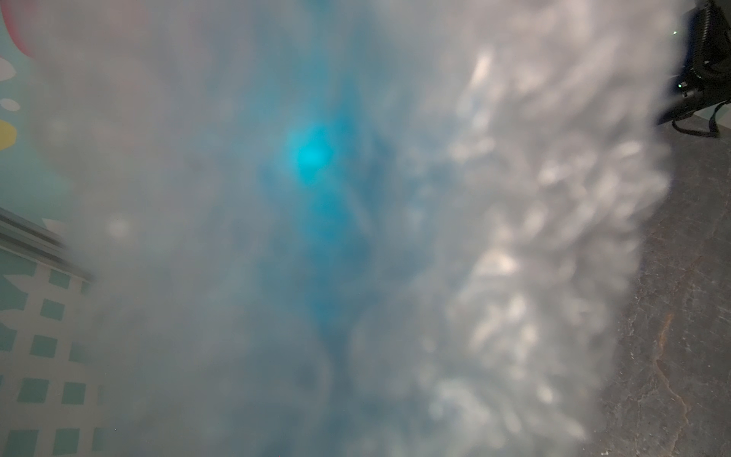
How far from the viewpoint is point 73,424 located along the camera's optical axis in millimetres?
365

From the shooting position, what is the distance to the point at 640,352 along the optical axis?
1.063 ft

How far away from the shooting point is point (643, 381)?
0.309m

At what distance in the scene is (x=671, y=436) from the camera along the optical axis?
0.280 metres

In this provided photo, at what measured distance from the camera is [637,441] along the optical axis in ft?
0.927

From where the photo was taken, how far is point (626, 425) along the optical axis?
29.1cm

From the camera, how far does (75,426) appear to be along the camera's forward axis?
366 millimetres

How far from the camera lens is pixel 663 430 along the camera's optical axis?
284 millimetres

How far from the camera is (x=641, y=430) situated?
286mm

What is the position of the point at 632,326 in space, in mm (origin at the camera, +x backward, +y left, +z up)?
(-340, -351, -131)
